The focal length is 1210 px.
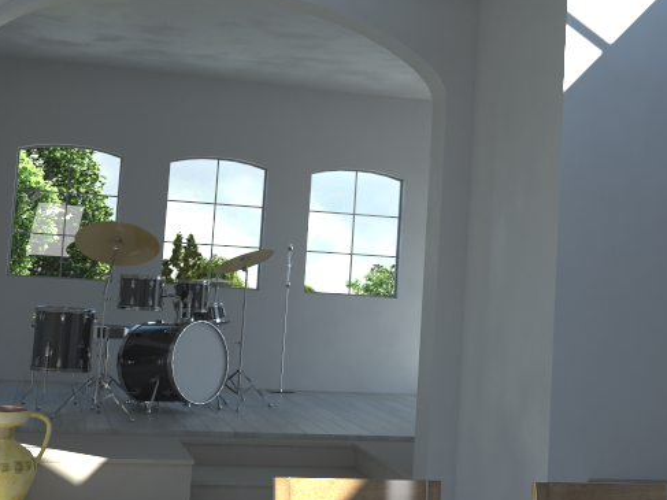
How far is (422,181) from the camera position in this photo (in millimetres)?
12190

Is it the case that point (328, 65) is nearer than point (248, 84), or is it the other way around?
point (328, 65)

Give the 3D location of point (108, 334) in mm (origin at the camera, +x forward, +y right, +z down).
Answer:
(9926, -1795, 671)

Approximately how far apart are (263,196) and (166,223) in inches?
38.3

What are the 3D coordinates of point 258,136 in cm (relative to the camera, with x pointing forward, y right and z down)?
(1182, -73, -111)

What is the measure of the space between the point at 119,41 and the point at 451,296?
4.61 metres

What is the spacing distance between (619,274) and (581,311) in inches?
10.3

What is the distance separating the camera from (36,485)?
702cm

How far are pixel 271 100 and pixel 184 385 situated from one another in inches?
143

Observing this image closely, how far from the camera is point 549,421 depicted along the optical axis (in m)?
5.59

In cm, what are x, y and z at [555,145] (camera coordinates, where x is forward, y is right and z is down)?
(569, 105, -49)

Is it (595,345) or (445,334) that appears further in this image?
(445,334)

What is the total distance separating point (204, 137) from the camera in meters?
11.7

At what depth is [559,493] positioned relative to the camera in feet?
11.5

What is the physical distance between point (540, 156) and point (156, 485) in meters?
3.00

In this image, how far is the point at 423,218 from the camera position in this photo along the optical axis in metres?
12.2

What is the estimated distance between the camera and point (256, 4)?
8443 mm

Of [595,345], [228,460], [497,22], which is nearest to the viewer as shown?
[595,345]

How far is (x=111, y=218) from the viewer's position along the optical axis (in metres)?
11.6

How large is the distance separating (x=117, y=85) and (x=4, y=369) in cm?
279

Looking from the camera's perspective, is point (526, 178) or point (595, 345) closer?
point (595, 345)

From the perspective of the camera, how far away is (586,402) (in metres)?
5.63

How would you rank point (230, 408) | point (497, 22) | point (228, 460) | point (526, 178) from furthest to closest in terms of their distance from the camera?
point (230, 408)
point (228, 460)
point (497, 22)
point (526, 178)
